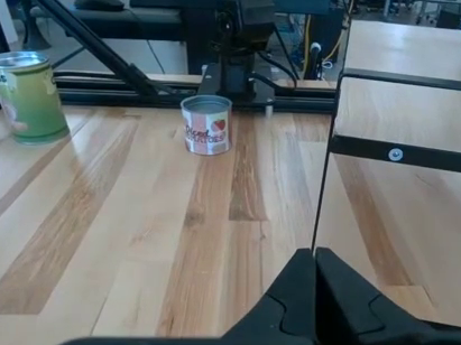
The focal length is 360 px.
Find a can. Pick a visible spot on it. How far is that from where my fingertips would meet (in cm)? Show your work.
Where the fingertips would meet: pixel (307, 264), depth ≈ 10.9 cm
Can: pixel (18, 68), depth ≈ 42.0 cm
Forward = object depth − fingertip depth = 42.0 − 10.9 = 31.1 cm
Right of the fingertips ≈ -31.0 cm
Down from the fingertips ≈ -17.7 cm
Distance = √(forward² + right² + down²) = √(31.1² + (-31.0)² + (-17.7)²) = 47.3 cm
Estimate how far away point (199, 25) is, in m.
0.935
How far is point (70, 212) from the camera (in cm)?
36.2
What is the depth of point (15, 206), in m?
0.365
